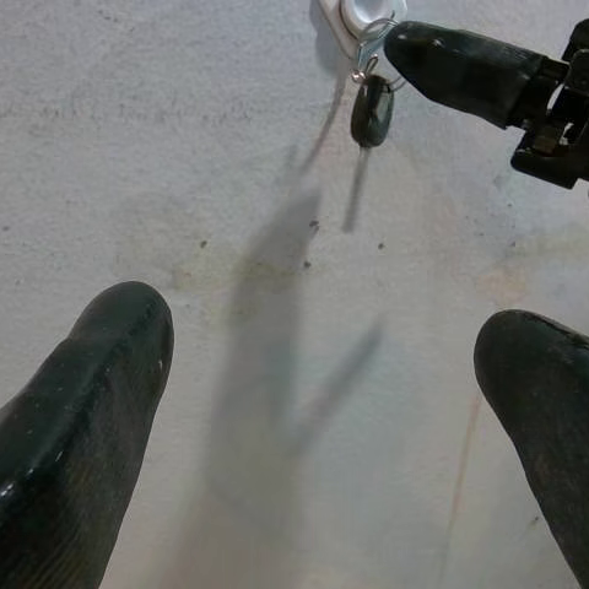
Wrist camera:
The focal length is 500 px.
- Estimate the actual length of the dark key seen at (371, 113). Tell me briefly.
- 0.036 m end to end.
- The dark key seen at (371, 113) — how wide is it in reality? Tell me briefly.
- About 0.021 m.
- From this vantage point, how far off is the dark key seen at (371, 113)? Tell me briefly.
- Depth: 0.259 m.
